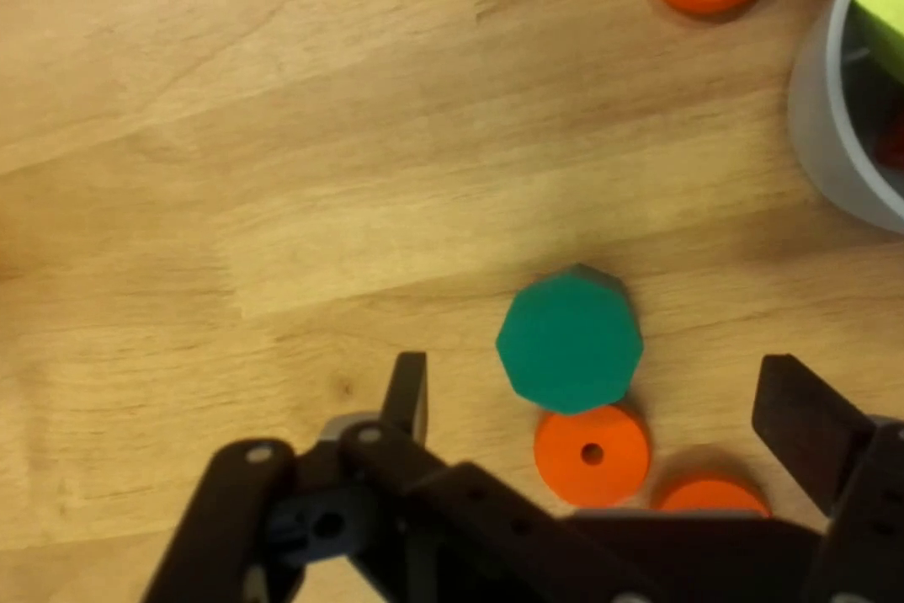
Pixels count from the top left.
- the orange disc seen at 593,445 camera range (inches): 8
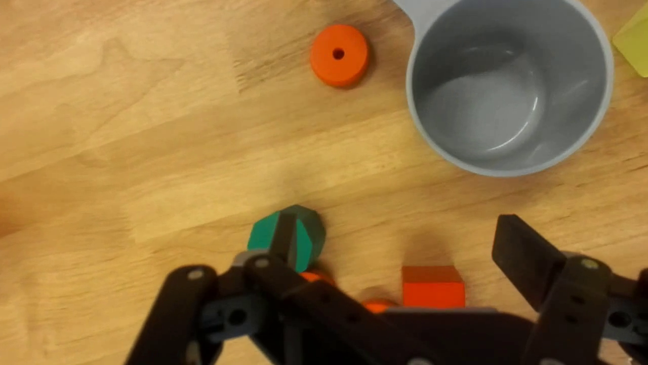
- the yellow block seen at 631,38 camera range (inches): 8
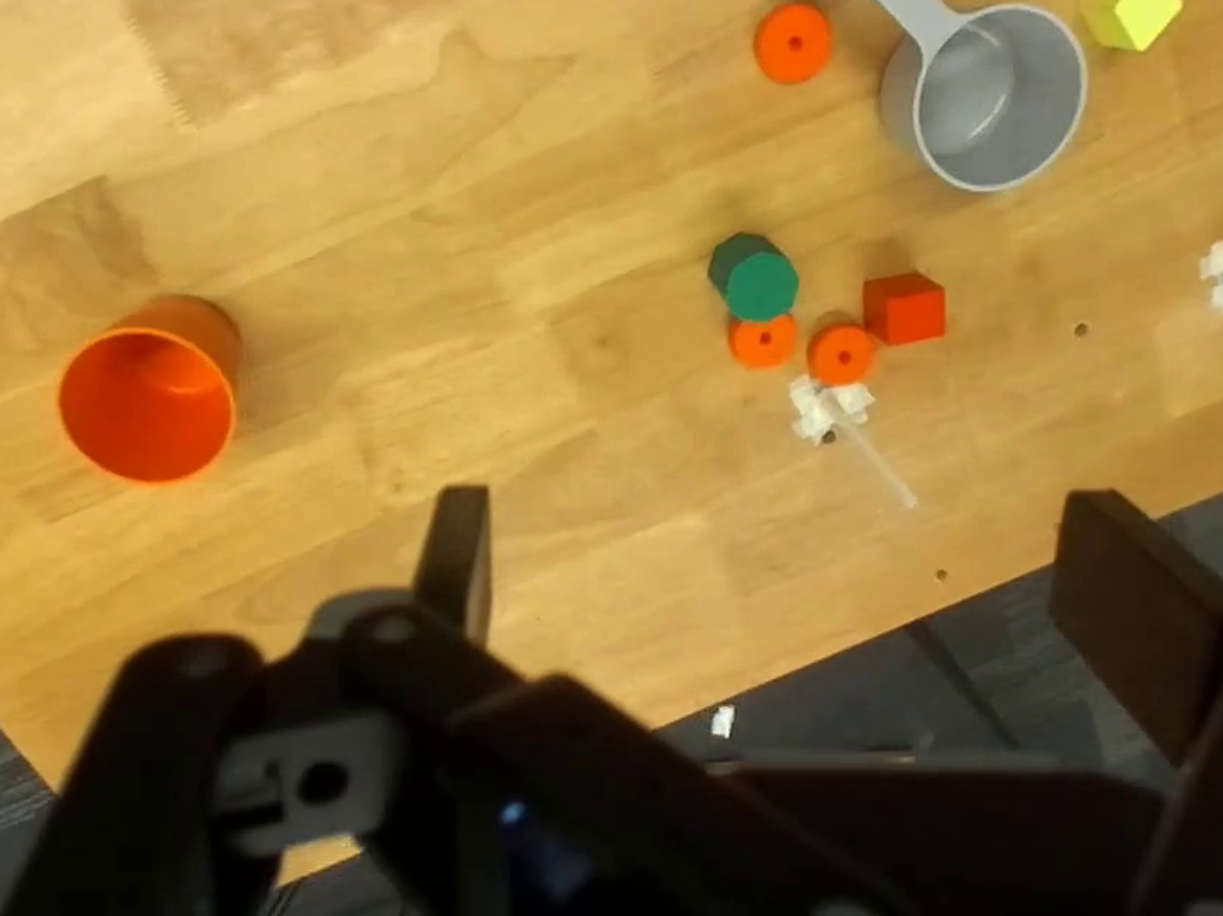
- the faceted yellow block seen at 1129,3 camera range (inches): 20
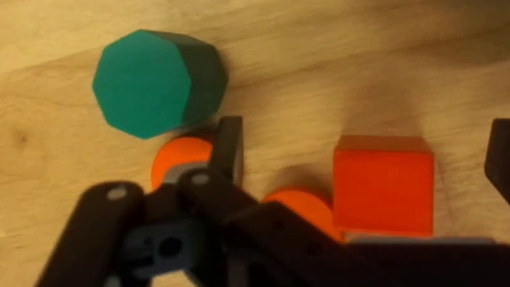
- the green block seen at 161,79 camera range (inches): 6
